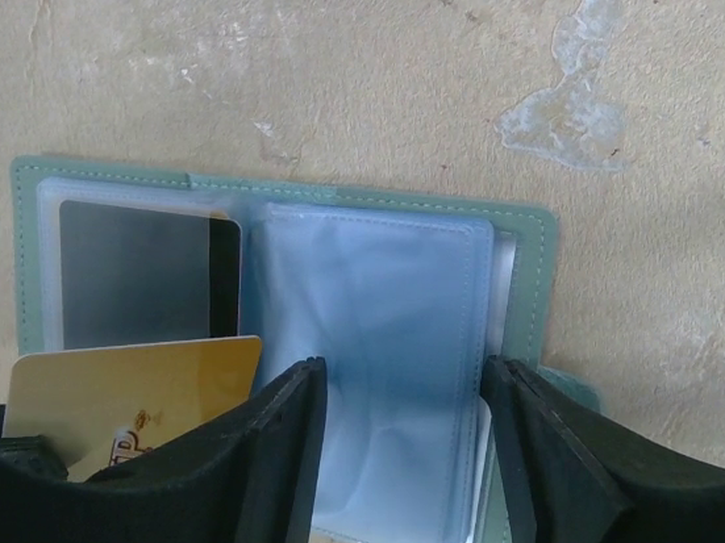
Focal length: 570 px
1. To slide the small grey-green card holder at column 524, row 224 away from the centre of the photo, which side of it should I push, left or right?
Options: right | left
left
2. In the camera's view, which way, right or left, should the black card at column 149, row 260 be pushed to move it away from the gripper?
Options: right | left
left
